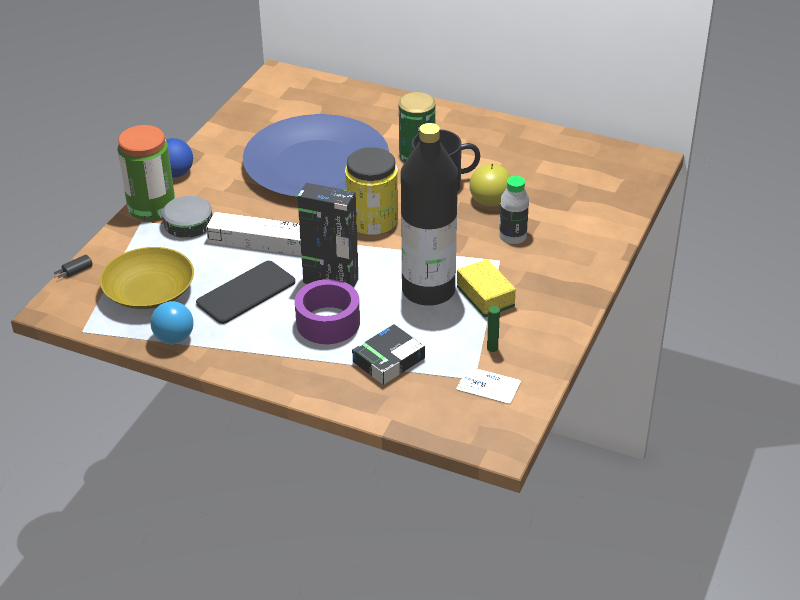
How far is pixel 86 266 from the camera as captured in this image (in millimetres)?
2327

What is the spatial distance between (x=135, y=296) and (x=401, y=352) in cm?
46.4

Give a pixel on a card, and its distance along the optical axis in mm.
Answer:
(488,385), 2111 mm

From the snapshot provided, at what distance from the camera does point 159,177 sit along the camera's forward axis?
93.73 inches

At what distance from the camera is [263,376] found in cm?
213.3

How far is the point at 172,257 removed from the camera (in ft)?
7.61

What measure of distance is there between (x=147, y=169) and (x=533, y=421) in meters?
0.80

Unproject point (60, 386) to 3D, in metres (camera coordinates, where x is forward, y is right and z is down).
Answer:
(3.301, -0.803, 0.205)

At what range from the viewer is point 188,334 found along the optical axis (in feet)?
7.12

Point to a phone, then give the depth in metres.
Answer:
[245,292], 2.271 metres

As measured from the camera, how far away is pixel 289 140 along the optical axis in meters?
2.61

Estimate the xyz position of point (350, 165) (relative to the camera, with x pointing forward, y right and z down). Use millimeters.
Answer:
(2333, -83, -225)

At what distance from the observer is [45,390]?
129.56 inches

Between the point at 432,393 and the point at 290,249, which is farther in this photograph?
the point at 290,249

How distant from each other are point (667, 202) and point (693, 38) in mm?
355

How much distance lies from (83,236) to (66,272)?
1.47 metres

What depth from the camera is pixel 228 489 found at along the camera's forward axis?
3.05m

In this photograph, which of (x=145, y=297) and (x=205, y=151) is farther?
(x=205, y=151)

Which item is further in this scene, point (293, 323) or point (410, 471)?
point (410, 471)
